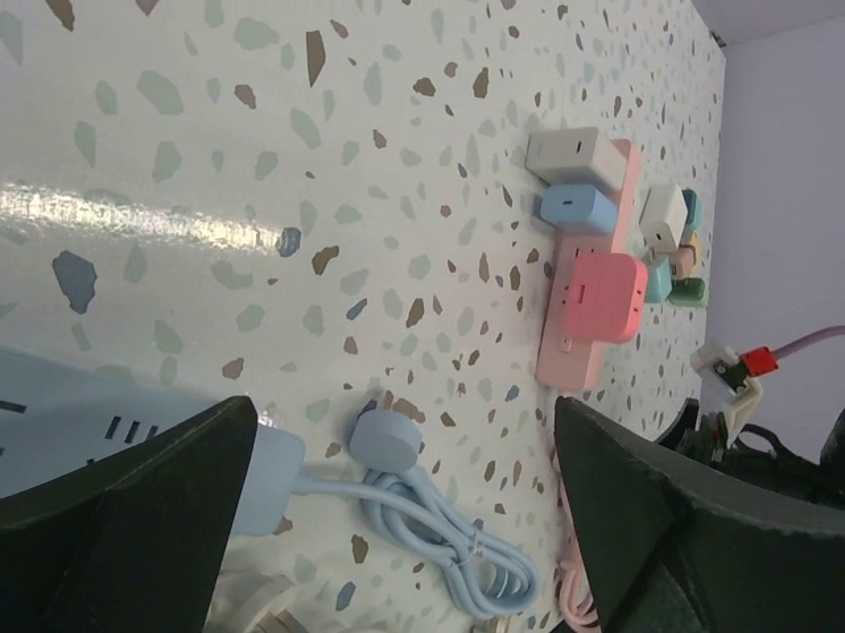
> Within the frame, could more equal-width items be lined up side by side to the right of the blue power strip at pixel <66, 422> than to its left? Answer in JSON.
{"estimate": "yes"}
> Suppose the lens is sharp at the distance of the pink power strip at pixel <565, 359>. Is the blue power strip at pixel <66, 422> blurry from being in front of the focus or behind the focus? Answer in JSON.
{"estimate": "in front of the focus"}
> Suppose a toy car drives from the blue power strip at pixel <66, 422> straight to the photo's right side. Does it have to cross the middle of the photo? Answer in JSON.
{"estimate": "yes"}
> If only the right half of the picture were kept, would the pink plug at pixel <601, 294> be cropped out? Answer in JSON.
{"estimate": "no"}
> Considering only the pink power strip at pixel <565, 359> and the blue power strip at pixel <66, 422>, is the pink power strip at pixel <565, 359> in the background or the foreground? Answer in JSON.
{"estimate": "the background"}
> If the photo were read like a map with north at the top, which of the pink plug at pixel <601, 294> or the white plug at pixel <577, 154> would be further south? Answer in JSON.
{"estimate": "the pink plug"}
